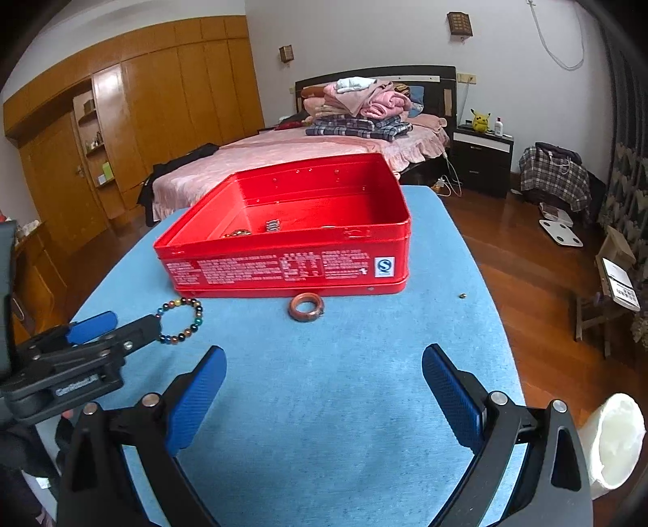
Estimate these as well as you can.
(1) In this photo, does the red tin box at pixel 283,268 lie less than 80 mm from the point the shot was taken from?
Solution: no
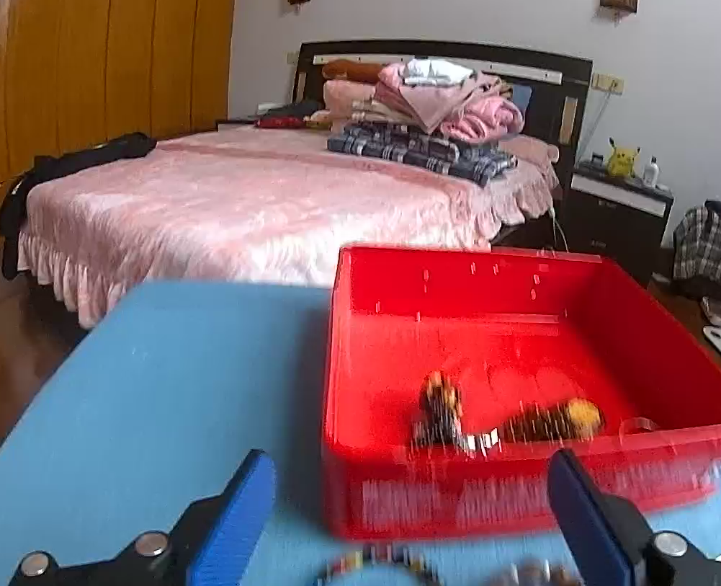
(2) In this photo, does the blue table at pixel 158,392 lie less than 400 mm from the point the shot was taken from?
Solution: yes
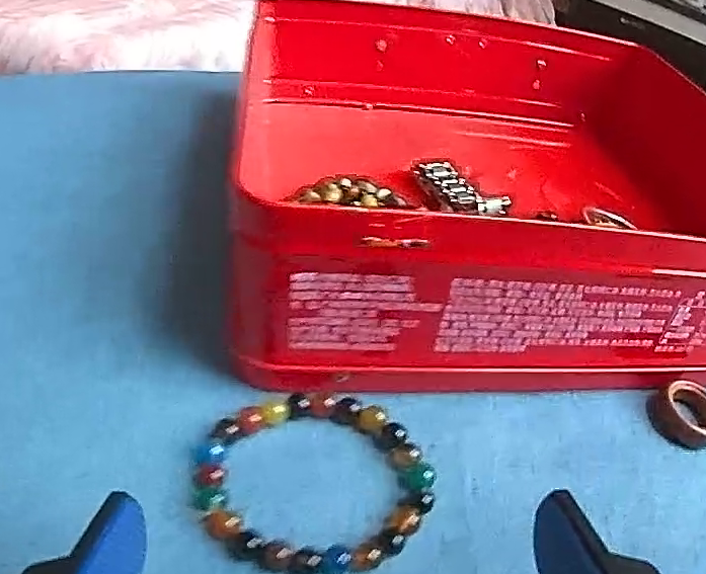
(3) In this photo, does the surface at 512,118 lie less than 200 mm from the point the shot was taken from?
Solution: no
